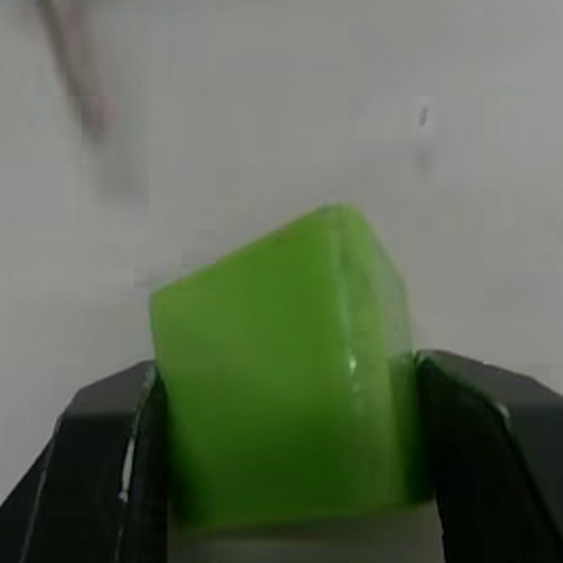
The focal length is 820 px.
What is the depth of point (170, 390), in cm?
9.1
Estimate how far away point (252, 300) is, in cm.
8.6
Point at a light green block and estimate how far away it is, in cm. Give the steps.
Pixel: (283, 342)
Edge pixels: (269, 235), (305, 519)
Apparent size = sqrt((305 - 269)^2 + (519 - 235)^2) = 286 px
Real size ≈ 2.9 cm
Depth = focal length * real size / apparent size = 820 * 2.9 / 286 = 8.3 cm
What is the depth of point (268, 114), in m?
0.114
